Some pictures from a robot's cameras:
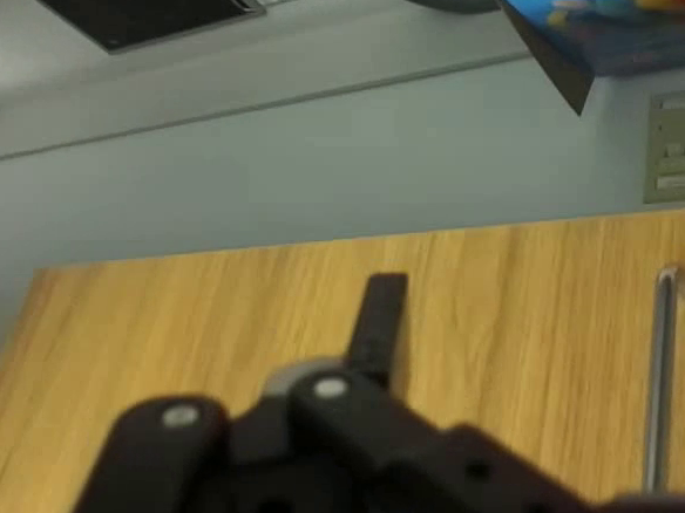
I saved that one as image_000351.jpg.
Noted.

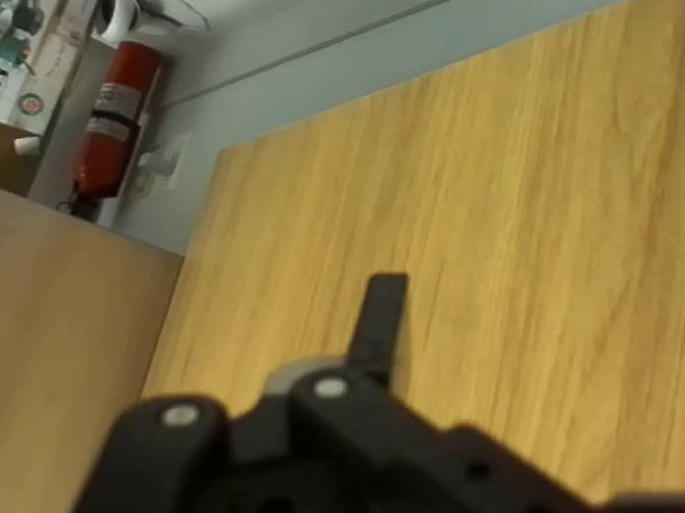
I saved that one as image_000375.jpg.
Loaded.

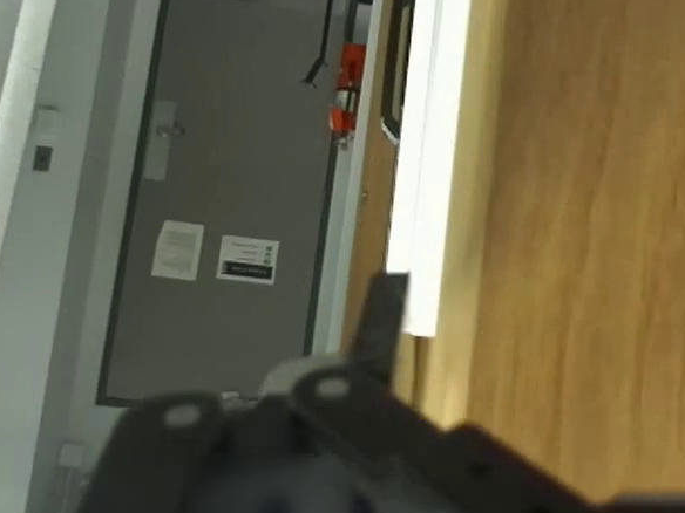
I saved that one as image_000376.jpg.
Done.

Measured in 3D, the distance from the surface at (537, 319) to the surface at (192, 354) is 5.537 meters.
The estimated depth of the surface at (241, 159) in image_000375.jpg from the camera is 0.494 meters.
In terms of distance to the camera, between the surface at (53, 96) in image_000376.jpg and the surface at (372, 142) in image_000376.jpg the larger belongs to the surface at (53, 96) in image_000376.jpg.
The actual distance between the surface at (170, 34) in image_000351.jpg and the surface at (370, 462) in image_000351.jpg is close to 1.234 meters.
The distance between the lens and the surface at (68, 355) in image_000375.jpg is 0.459 meters.
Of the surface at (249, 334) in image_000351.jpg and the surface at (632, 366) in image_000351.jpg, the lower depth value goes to the surface at (632, 366) in image_000351.jpg.
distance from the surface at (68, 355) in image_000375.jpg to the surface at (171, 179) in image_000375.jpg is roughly 1.211 meters
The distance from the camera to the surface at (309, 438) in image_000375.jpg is 0.113 meters.
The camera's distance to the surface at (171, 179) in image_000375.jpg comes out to 1.643 meters.
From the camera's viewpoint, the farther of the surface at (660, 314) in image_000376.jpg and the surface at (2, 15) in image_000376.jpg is the surface at (2, 15) in image_000376.jpg.
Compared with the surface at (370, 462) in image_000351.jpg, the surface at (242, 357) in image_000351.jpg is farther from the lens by 0.335 meters.
